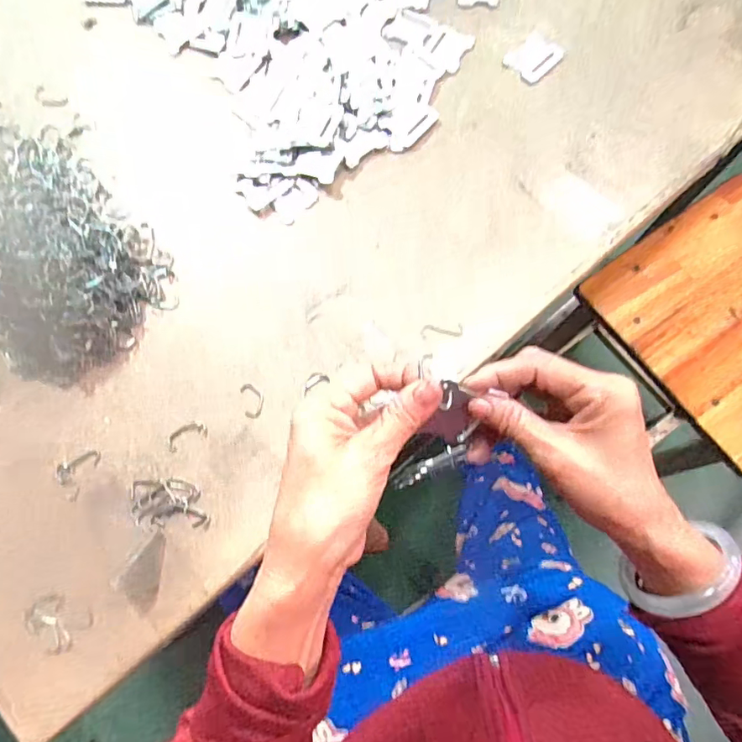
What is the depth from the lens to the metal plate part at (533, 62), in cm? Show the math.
Edge pixels: (521, 79), (560, 46)
Actual span parallel to the image plane ≈ 5.5 cm
Span in the image = √((560 - 521)² + (79 - 46)²) = 51 px
Focal length ≈ 490 px
Depth = focal length · actual span / span in the image = 490 · 5.5 / 51 = 52.8 cm
